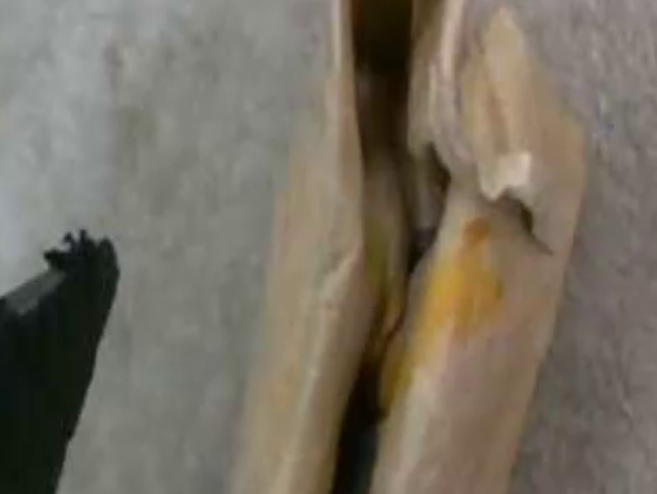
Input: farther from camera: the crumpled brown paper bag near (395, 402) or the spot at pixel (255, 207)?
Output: spot at pixel (255, 207)
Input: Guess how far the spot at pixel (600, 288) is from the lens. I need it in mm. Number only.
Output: 168
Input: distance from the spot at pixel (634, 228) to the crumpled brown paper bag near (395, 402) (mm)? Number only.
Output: 68
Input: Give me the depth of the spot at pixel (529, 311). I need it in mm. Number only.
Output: 145
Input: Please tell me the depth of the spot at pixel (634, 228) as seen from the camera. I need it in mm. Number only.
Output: 168
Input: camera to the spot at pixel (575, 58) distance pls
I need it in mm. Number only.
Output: 175
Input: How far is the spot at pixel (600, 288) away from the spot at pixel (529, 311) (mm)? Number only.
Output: 32
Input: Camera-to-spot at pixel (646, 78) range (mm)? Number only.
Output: 171
